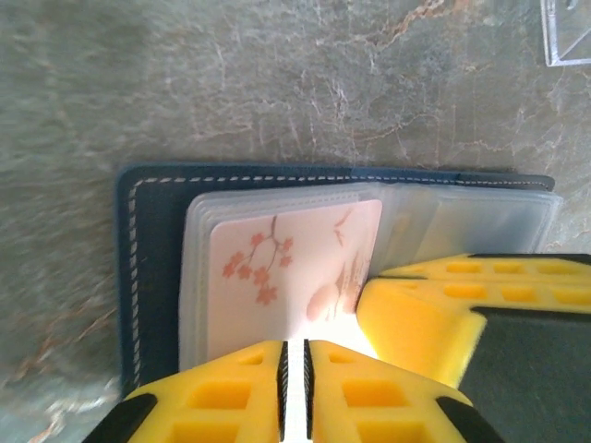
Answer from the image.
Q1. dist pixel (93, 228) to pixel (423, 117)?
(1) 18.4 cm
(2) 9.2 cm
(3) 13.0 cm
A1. (2)

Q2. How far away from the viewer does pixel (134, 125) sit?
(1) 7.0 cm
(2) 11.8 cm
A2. (1)

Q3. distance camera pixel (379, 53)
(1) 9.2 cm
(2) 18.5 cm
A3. (1)

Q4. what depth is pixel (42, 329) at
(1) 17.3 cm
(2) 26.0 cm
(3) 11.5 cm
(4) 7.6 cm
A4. (4)

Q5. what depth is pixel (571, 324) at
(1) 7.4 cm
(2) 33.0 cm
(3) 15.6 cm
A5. (1)

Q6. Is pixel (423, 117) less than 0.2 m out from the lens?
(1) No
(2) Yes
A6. (2)

